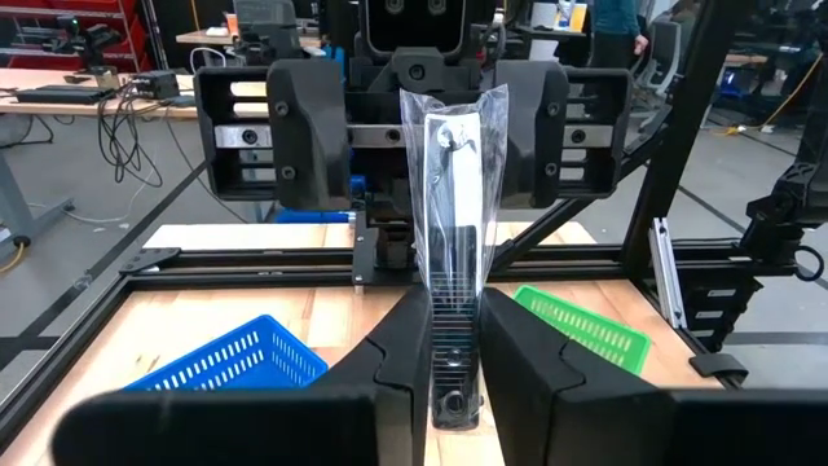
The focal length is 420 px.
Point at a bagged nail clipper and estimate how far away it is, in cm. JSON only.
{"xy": [456, 133], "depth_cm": 10.7}
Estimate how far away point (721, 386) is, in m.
0.469
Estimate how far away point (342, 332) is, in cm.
51.8
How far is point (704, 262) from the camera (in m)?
0.662
